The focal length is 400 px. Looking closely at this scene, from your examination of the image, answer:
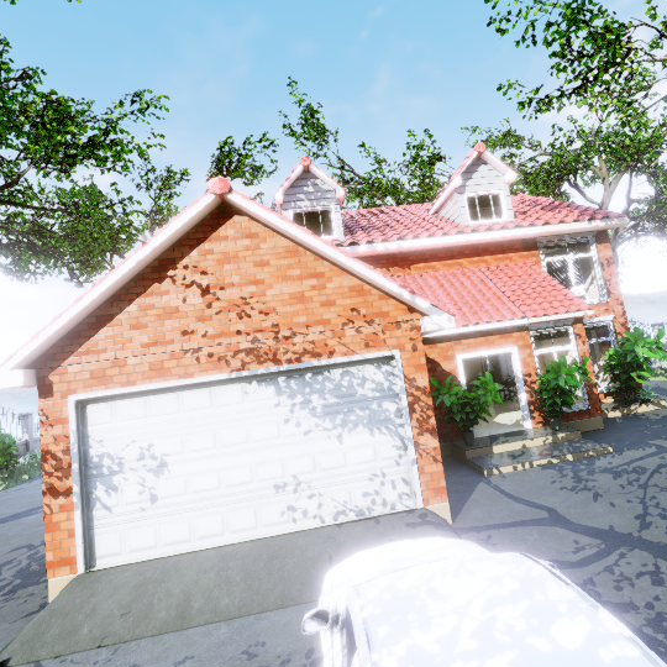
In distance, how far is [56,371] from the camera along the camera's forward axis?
6305 mm

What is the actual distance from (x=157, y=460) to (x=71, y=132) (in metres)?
9.29

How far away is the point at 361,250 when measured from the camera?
12236 mm

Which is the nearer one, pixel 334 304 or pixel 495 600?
pixel 495 600

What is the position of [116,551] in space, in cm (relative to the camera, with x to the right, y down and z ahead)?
(-321, 322, 625)

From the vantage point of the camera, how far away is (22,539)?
9245mm

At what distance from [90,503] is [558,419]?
10.0 meters

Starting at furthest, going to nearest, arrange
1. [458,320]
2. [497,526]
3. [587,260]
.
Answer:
[587,260] > [458,320] > [497,526]

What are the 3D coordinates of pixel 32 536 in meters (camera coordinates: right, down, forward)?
(-6.58, 4.43, 9.31)

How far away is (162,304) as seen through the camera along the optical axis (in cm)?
646

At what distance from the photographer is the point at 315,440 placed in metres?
6.53

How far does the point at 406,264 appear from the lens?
42.4 ft

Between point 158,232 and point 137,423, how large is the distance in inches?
117

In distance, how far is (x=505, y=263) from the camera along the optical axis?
13.1 m

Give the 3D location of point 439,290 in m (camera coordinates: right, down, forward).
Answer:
(3.25, -1.34, 11.89)

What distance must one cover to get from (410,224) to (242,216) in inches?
342

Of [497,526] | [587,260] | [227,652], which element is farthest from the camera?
[587,260]

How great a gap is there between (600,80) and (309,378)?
1213 centimetres

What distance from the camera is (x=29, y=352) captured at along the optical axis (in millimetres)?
6015

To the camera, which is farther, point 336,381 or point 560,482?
point 560,482

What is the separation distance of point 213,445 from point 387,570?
374 cm

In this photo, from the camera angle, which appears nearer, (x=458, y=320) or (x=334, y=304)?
(x=334, y=304)

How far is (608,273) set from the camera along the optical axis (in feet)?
43.6
